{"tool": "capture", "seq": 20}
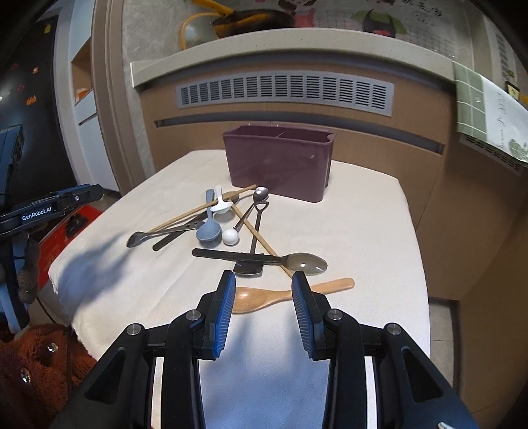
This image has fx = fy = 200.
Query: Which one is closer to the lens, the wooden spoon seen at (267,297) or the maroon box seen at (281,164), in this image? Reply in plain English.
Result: In this photo, of the wooden spoon seen at (267,297) and the maroon box seen at (281,164), the one closer to the camera is the wooden spoon.
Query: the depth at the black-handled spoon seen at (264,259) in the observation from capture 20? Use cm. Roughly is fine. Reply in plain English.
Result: The picture puts the black-handled spoon seen at (264,259) in the observation from capture 20 at a depth of 24 centimetres.
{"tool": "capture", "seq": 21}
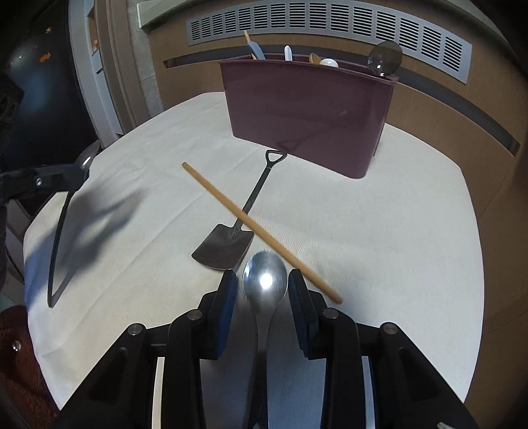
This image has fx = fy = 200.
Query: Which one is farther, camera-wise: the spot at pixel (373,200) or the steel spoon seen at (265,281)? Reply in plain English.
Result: Of the spot at pixel (373,200) and the steel spoon seen at (265,281), the more remote from the camera is the spot at pixel (373,200).
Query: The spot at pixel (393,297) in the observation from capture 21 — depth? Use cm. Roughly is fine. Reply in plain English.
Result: The depth at the spot at pixel (393,297) in the observation from capture 21 is 11 centimetres.
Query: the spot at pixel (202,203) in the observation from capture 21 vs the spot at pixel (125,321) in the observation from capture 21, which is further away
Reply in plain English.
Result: Between the spot at pixel (202,203) in the observation from capture 21 and the spot at pixel (125,321) in the observation from capture 21, the greater distance from the camera belongs to the spot at pixel (202,203) in the observation from capture 21.
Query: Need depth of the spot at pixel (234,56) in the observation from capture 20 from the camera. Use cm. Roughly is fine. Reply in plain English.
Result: The spot at pixel (234,56) in the observation from capture 20 sits 38 centimetres from the camera.
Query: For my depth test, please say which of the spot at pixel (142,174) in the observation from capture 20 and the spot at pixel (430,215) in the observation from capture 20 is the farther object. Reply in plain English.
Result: Out of the spot at pixel (142,174) in the observation from capture 20 and the spot at pixel (430,215) in the observation from capture 20, the one further from the camera is the spot at pixel (142,174) in the observation from capture 20.
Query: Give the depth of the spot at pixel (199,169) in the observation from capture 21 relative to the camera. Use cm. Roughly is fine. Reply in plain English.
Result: Looking through the camera, the spot at pixel (199,169) in the observation from capture 21 is about 21 centimetres away.
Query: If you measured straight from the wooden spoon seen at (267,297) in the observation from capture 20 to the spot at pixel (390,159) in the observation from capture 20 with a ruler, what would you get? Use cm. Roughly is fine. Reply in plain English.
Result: From the wooden spoon seen at (267,297) in the observation from capture 20 to the spot at pixel (390,159) in the observation from capture 20 it is 42 centimetres.
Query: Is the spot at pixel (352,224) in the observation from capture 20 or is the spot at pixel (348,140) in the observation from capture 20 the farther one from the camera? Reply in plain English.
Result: Between the spot at pixel (352,224) in the observation from capture 20 and the spot at pixel (348,140) in the observation from capture 20, the one lying at greater depth is the spot at pixel (348,140) in the observation from capture 20.
